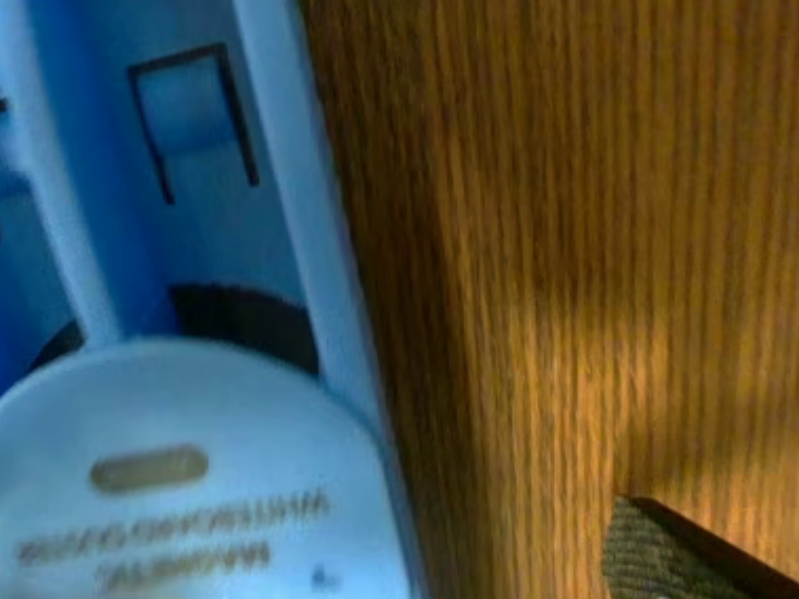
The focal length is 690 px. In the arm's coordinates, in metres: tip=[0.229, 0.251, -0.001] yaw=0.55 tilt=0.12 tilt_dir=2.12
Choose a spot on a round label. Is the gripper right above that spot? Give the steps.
Round label: at (167, 503)
Spot straight below the gripper: (302, 529)
Error right in the picture ≈ -0.014 m
Error up in the picture ≈ 0.017 m
Picture right, in the arm's axes = (cos(yaw), sin(yaw)) = (cos(0.55), sin(0.55)) = (0.853, 0.523)
Picture up, in the arm's axes = (-sin(yaw), cos(yaw)) = (-0.523, 0.853)
Move = error right · picture right + error up · picture up = -0.014 · (0.853, 0.523) + 0.017 · (-0.523, 0.853) = (-0.021, 0.007) m
New position = tip + move = (0.229, 0.251) + (-0.021, 0.007) = (0.208, 0.258) m
Distance to move = √((-0.021)² + 0.007²) = 0.022 m
Lined up (within 0.02 m)? 0.022 ≥ 0.02, so no
